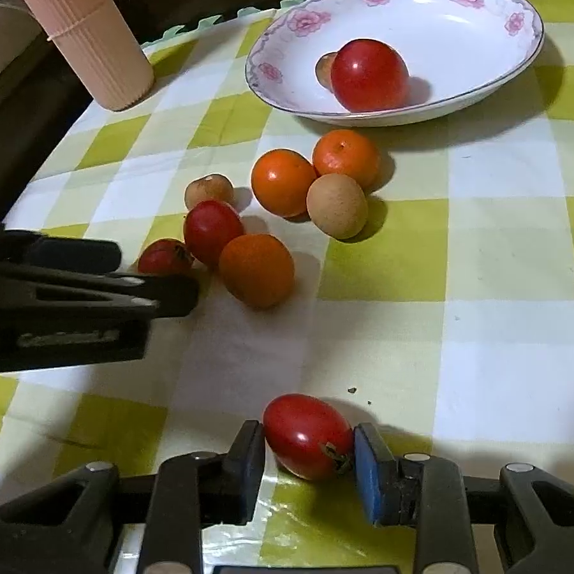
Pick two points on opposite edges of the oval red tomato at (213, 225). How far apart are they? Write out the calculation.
Real span ≈ 2.9 cm
Edge pixels: (191, 253), (230, 206)
Span in the image = √((230 - 191)² + (253 - 206)²) = 61 px
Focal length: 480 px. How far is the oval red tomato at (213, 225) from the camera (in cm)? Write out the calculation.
Distance = focal length · real span / span in the image = 480 · 2.9 / 61 = 22.8 cm
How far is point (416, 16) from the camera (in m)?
0.277
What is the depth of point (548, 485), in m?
0.079
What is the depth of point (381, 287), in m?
0.198
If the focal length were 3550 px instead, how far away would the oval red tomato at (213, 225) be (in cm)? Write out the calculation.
Distance = focal length · real span / span in the image = 3550 · 2.9 / 61 = 168.8 cm
